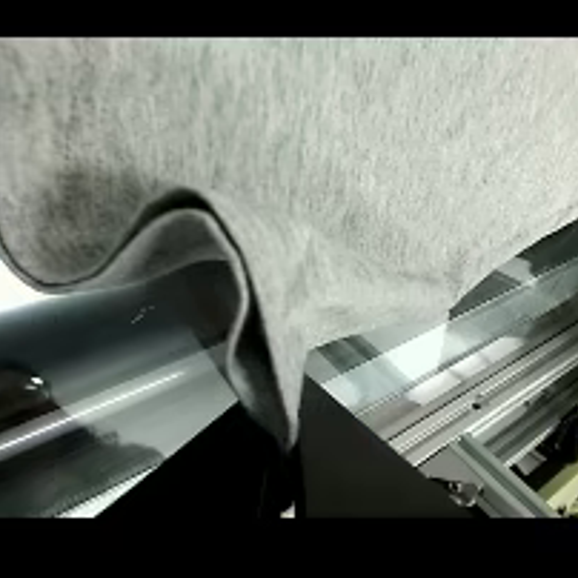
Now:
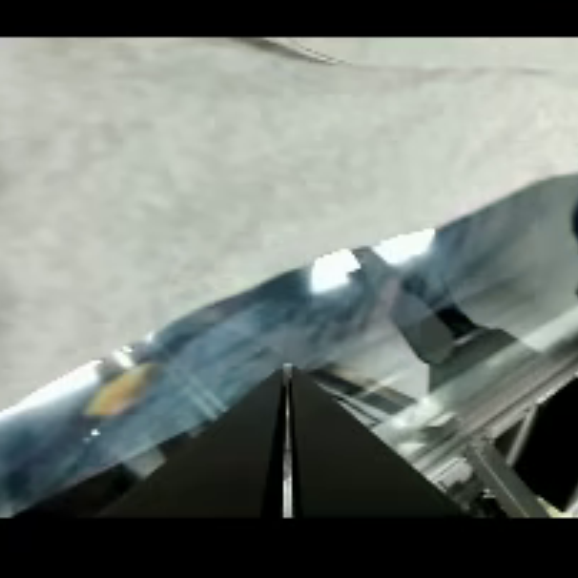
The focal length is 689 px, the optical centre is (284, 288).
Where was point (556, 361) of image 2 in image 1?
out of view
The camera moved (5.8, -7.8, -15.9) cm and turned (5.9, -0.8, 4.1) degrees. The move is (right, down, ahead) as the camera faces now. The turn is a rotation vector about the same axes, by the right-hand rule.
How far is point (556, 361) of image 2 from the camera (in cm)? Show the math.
Match in image 1: out of view, so can't triangulate
Estimated depth ≈ 76.5 cm
